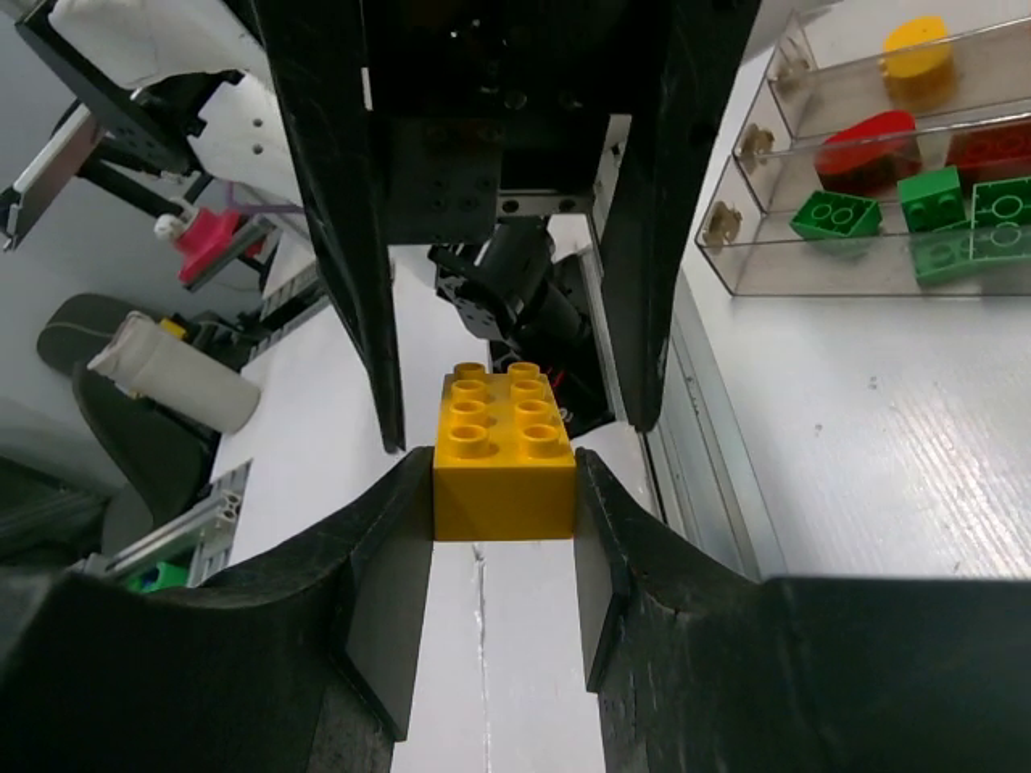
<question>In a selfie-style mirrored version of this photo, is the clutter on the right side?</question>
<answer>yes</answer>
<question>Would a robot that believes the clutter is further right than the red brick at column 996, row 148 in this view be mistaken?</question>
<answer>yes</answer>
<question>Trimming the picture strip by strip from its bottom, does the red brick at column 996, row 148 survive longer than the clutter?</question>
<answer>yes</answer>
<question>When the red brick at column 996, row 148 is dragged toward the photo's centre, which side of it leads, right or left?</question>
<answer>left</answer>
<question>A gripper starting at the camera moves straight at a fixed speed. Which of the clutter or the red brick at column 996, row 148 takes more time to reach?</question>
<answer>the clutter</answer>
